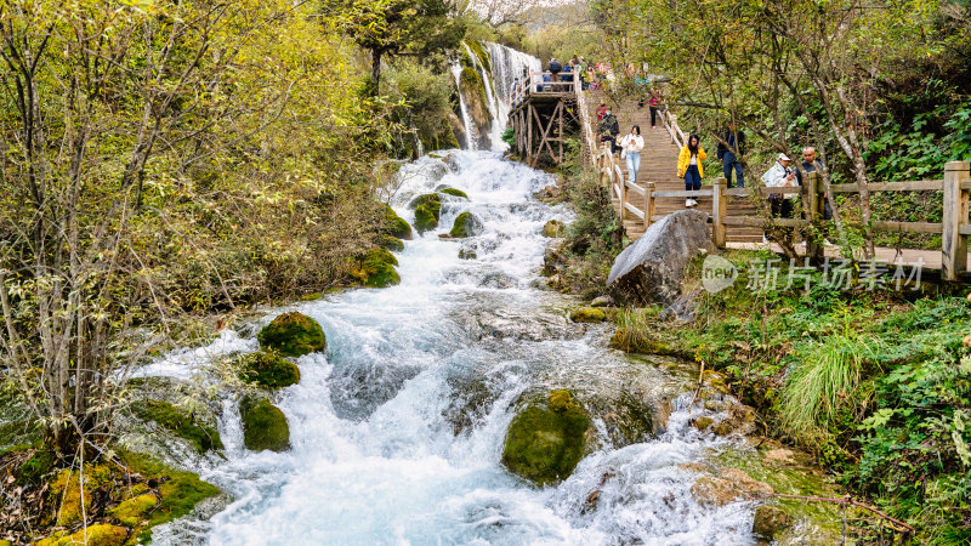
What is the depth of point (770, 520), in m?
4.270
